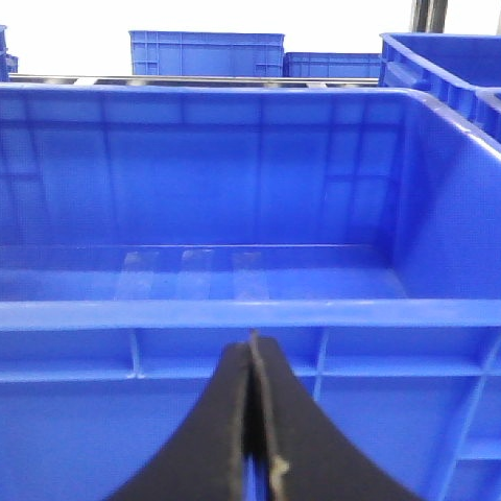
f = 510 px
> Tell me the along-axis distance from the gripper's tips to the empty blue box at x=183, y=314. Give it in centimetres. Format: JSON
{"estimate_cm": 5}
> What lateral correction lines the TCP up with the empty blue box at x=183, y=314, in centimetres? Format: JSON Count right as positive.
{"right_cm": -2}
